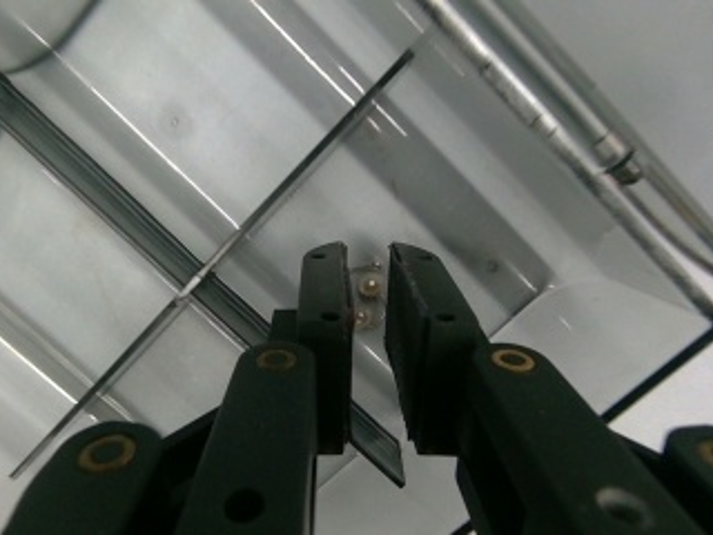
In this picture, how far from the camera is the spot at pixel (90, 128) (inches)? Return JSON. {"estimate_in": 4.2}
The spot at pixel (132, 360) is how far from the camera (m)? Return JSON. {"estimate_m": 0.119}
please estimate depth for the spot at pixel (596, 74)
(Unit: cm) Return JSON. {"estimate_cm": 10.8}
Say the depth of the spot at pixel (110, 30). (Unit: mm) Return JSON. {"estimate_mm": 102}
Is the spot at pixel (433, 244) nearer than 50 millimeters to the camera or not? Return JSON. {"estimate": false}
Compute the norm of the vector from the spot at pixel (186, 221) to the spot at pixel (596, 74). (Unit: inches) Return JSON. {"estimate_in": 3.8}
